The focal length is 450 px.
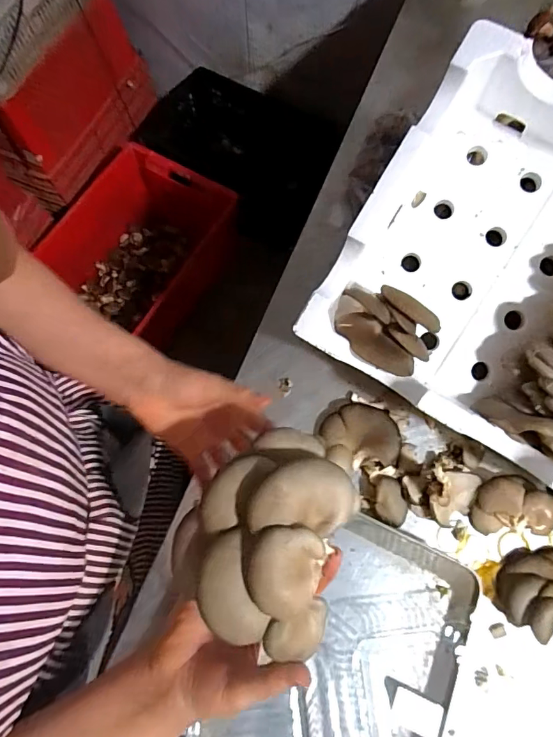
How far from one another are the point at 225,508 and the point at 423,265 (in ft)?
1.56

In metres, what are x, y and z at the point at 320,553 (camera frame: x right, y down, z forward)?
(0.031, 0.130, 0.331)

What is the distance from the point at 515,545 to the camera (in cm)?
62.9

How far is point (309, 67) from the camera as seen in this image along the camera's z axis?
130.4 centimetres

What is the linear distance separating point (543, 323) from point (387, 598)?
1.313 ft

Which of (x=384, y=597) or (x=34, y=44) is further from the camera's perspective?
(x=34, y=44)

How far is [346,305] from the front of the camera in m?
0.62

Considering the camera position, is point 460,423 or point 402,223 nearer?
point 460,423

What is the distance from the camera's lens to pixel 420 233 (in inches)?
25.76

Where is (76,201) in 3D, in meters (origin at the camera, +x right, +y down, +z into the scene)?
(-0.622, -0.520, 1.371)

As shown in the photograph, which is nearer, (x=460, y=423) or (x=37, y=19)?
(x=460, y=423)

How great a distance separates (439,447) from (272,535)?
0.43m

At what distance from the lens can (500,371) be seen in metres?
0.61

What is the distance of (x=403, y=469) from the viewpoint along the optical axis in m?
0.65

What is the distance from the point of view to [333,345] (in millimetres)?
561

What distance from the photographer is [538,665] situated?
0.59 metres

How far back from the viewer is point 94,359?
0.42 metres

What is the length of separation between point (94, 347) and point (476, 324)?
1.658 feet

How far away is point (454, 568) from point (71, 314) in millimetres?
490

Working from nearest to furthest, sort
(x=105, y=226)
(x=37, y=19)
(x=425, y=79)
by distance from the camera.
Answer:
(x=425, y=79)
(x=37, y=19)
(x=105, y=226)

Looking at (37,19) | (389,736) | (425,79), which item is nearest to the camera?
(389,736)

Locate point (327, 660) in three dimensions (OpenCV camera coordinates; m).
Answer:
(0.055, 0.312, 0.514)

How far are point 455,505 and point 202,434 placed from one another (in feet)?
1.25
